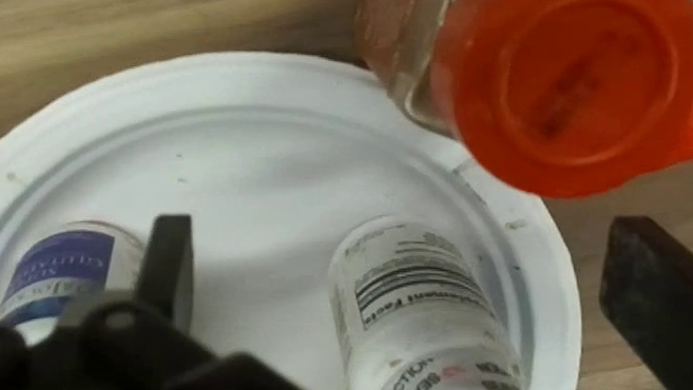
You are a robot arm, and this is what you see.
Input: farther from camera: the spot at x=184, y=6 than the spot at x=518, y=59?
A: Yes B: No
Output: A: Yes
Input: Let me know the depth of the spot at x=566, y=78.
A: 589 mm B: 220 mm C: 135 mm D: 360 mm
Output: C: 135 mm
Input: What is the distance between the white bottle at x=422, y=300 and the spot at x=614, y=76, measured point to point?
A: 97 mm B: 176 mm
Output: A: 97 mm
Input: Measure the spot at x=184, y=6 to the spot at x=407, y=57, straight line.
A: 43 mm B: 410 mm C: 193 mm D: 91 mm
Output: D: 91 mm
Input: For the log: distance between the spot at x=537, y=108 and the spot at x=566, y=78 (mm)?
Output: 7 mm
